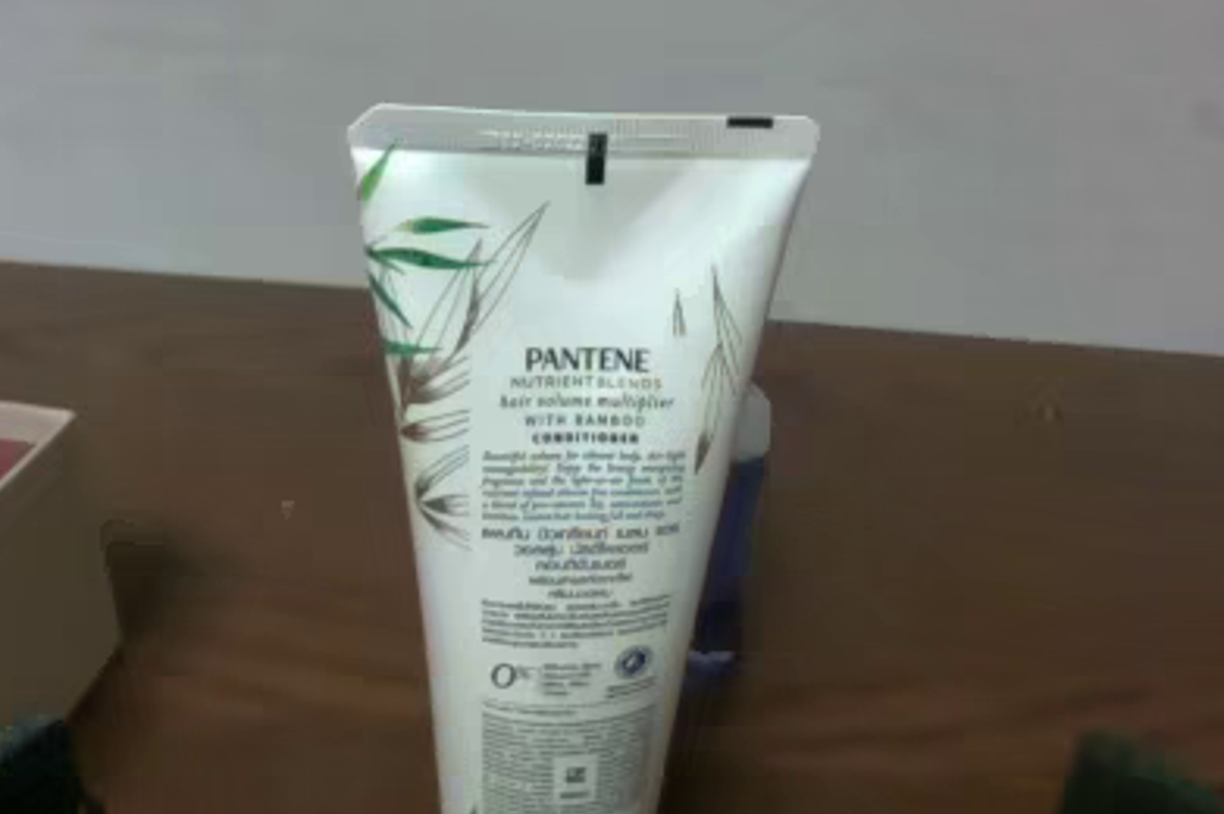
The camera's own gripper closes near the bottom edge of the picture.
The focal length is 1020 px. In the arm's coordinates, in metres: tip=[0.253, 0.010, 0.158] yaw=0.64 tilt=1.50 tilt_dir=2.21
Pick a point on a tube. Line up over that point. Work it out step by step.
Tube: pixel (565, 502)
Going straight down, the gripper lands: below the image
Gap right in the image ~ 0.001 m
Gap up in the image ~ 0.089 m
Image right, in the arm's axes = (cos(yaw), sin(yaw)) = (cos(0.64), sin(0.64)) = (0.802, 0.597)
Image up, in the arm's axes = (-sin(yaw), cos(yaw)) = (-0.597, 0.802)
Move = gap right * image right + gap up * image up = 0.001 * (0.802, 0.597) + 0.089 * (-0.597, 0.802) = (-0.052, 0.072) m
Goal = tip + move = (0.253, 0.010) + (-0.052, 0.072) = (0.201, 0.082) m
Distance to move = sqrt((-0.052)**2 + 0.072**2) = 0.089 m
Lined up to begin with (within 0.02 m)? 0.089 >= 0.02, so no
